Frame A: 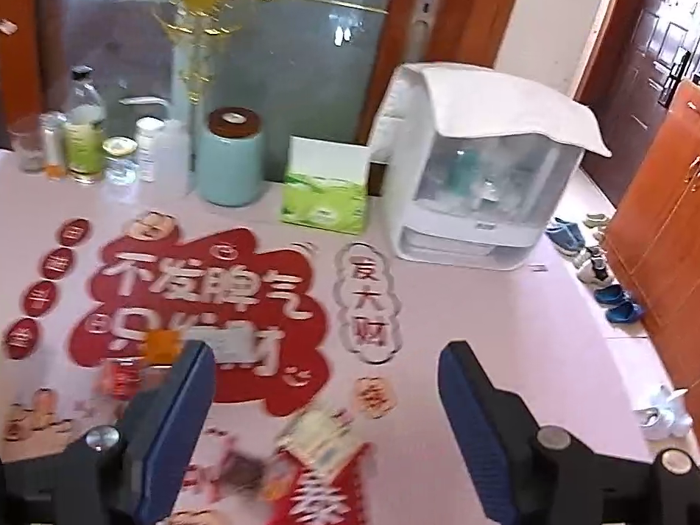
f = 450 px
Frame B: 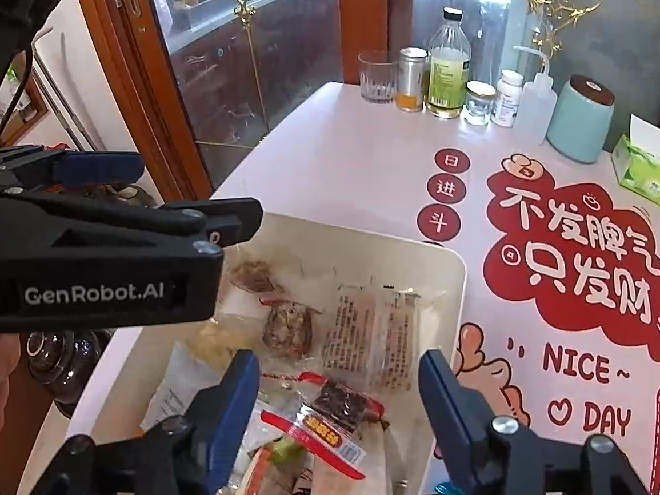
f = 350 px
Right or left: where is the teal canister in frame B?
right
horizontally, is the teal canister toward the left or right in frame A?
left
